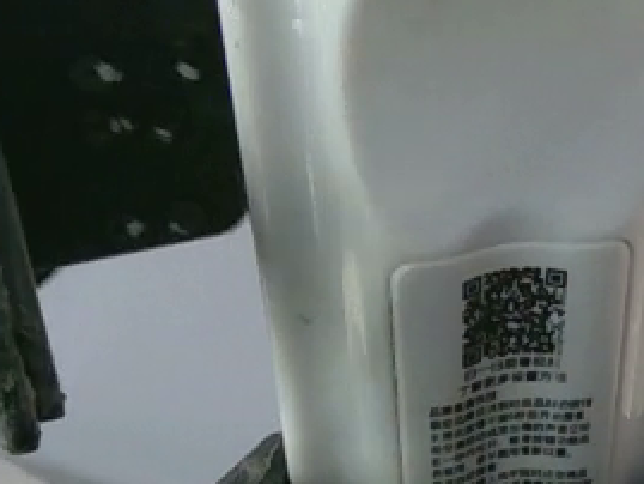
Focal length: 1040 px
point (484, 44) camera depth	92 millimetres
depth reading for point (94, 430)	843 millimetres
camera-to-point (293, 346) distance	111 millimetres
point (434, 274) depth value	103 millimetres
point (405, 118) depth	95 millimetres
